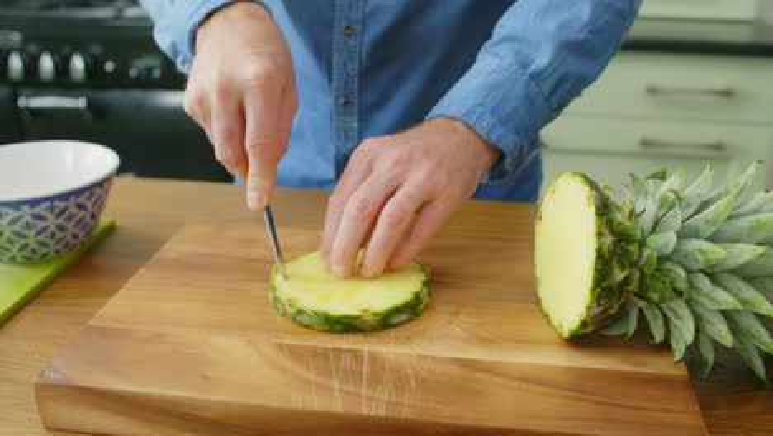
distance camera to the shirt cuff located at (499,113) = 0.83 m.
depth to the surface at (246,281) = 0.84 m.
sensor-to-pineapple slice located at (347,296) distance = 0.80 m.
